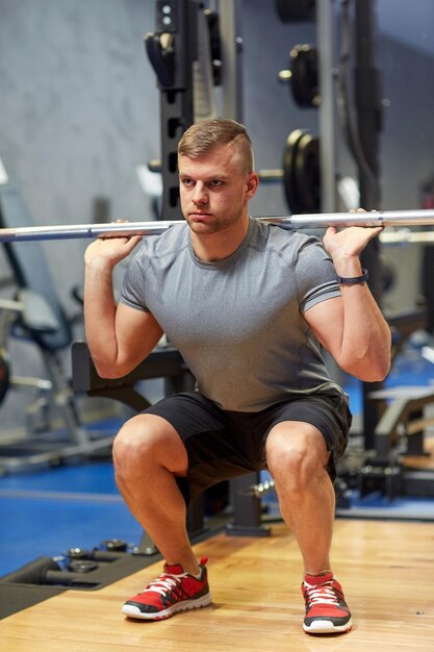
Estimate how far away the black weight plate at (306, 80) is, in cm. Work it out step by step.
Edges: (302, 44), (305, 108)
Actual size: about 29.4 cm
Apparent size = sqrt((305 - 302)^2 + (108 - 44)^2) = 64 px
Focal length: about 1820 px
Distance = focal length * actual size / apparent size = 1820 * 29.4 / 64 = 836.1 cm
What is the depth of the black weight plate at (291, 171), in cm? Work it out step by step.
Edges: (296, 129), (290, 213)
Actual size: about 37.5 cm
Apparent size = sqrt((296 - 290)^2 + (213 - 129)^2) = 84 px
Distance = focal length * actual size / apparent size = 1820 * 37.5 / 84 = 812.5 cm
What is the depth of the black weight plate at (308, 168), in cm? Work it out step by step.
Edges: (306, 133), (309, 213)
Actual size: about 36.2 cm
Apparent size = sqrt((309 - 306)^2 + (213 - 133)^2) = 80 px
Distance = focal length * actual size / apparent size = 1820 * 36.2 / 80 = 823.5 cm
